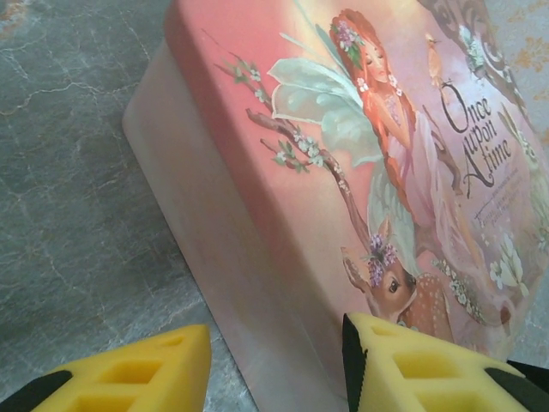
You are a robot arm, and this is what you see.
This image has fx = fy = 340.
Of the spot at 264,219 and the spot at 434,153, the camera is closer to the spot at 264,219.
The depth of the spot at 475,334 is 14 centimetres.
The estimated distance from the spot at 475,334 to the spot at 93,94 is 20 centimetres.
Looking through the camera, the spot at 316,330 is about 10 centimetres away.
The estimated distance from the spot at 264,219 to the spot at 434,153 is 9 centimetres.
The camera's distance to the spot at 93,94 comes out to 15 centimetres.
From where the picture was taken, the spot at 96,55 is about 16 centimetres away.
